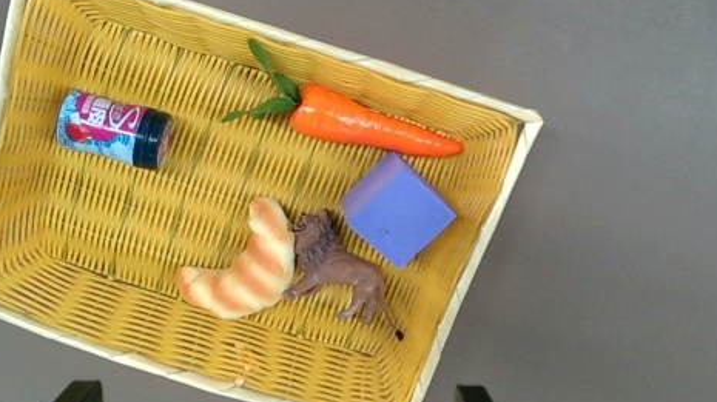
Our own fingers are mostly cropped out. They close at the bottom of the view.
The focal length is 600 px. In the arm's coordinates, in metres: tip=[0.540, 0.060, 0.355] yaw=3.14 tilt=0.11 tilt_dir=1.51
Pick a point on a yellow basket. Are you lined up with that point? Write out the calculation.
Yellow basket: at (79, 236)
Where the gripper would land: (309, 160)
Gap right in the picture ≈ -0.203 m
Gap up in the picture ≈ -0.065 m
Picture right, in the arm's axes = (cos(yaw), sin(yaw)) = (cos(3.14), sin(3.14)) = (-1.000, 0.002)
Picture up, in the arm's axes = (-sin(yaw), cos(yaw)) = (-0.002, -1.000)
Move = gap right × picture right + gap up × picture up = -0.203 × (-1.000, 0.002) + (-0.065) × (-0.002, -1.000) = (0.203, 0.065) m
New position = tip + move = (0.540, 0.060) + (0.203, 0.065) = (0.743, 0.125) m
Distance to move = √(0.203² + 0.065²) = 0.213 m
Lined up (within 0.02 m)? 0.213 ≥ 0.02, so no
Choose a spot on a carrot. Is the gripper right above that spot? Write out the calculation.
Carrot: at (326, 116)
Where the gripper would land: (309, 160)
Gap right in the picture ≈ 0.014 m
Gap up in the picture ≈ 0.041 m
Picture right, in the arm's axes = (cos(yaw), sin(yaw)) = (cos(3.14), sin(3.14)) = (-1.000, 0.002)
Picture up, in the arm's axes = (-sin(yaw), cos(yaw)) = (-0.002, -1.000)
Move = gap right × picture right + gap up × picture up = 0.014 × (-1.000, 0.002) + 0.041 × (-0.002, -1.000) = (-0.014, -0.041) m
New position = tip + move = (0.540, 0.060) + (-0.014, -0.041) = (0.526, 0.019) m
Distance to move = √((-0.014)² + (-0.041)²) = 0.043 m
Lined up (within 0.02 m)? 0.043 ≥ 0.02, so no
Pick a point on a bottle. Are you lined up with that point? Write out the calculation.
Bottle: at (130, 133)
Where the gripper would land: (309, 160)
Gap right in the picture ≈ -0.134 m
Gap up in the picture ≈ 0.033 m
Picture right, in the arm's axes = (cos(yaw), sin(yaw)) = (cos(3.14), sin(3.14)) = (-1.000, 0.002)
Picture up, in the arm's axes = (-sin(yaw), cos(yaw)) = (-0.002, -1.000)
Move = gap right × picture right + gap up × picture up = -0.134 × (-1.000, 0.002) + 0.033 × (-0.002, -1.000) = (0.134, -0.033) m
New position = tip + move = (0.540, 0.060) + (0.134, -0.033) = (0.674, 0.027) m
Distance to move = √(0.134² + (-0.033)²) = 0.138 m
Lined up (within 0.02 m)? 0.138 ≥ 0.02, so no
